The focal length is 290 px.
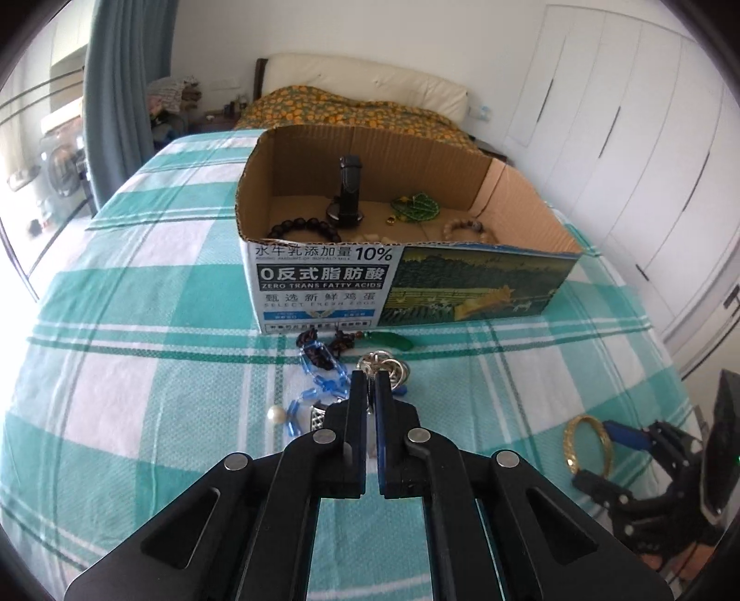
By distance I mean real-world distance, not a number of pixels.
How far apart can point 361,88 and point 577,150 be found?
5.751 feet

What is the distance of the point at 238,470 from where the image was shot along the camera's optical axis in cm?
6.1

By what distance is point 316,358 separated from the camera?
180 millimetres

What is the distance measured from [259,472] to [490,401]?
17.5 centimetres

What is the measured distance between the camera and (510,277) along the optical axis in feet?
0.658

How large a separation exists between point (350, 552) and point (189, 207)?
369 millimetres

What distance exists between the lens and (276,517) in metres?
0.047

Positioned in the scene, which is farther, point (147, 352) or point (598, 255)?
point (598, 255)

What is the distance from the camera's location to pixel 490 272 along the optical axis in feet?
0.625

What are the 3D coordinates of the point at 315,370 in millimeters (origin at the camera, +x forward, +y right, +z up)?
(181, -34, -42)

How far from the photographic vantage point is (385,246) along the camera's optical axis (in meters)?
0.154

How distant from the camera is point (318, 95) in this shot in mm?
1588

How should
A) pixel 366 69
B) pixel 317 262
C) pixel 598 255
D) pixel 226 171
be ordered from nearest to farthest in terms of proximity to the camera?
pixel 317 262 < pixel 226 171 < pixel 598 255 < pixel 366 69

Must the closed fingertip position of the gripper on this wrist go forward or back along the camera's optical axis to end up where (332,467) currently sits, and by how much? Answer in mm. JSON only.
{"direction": "back", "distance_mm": 61}

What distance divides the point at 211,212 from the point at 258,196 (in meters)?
0.103

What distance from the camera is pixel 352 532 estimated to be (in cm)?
11.9

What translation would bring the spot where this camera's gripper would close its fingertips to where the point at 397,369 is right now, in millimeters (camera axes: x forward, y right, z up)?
(57, 21, -8)

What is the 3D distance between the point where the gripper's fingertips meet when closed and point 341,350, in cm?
6.8

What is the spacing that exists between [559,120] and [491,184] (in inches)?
94.48

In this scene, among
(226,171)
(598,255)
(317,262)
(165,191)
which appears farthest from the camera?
(598,255)

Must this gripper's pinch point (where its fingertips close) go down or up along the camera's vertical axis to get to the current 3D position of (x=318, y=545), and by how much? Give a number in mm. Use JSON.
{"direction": "down", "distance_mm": 92}

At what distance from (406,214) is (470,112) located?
263.6 centimetres

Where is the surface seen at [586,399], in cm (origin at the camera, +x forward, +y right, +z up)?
(20.1, 20.8, -8.9)

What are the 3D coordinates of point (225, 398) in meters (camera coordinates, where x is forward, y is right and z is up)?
(0.157, -0.089, -0.058)

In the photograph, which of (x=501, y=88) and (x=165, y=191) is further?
(x=501, y=88)

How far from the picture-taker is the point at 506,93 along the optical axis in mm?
1943

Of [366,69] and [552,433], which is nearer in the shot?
[552,433]
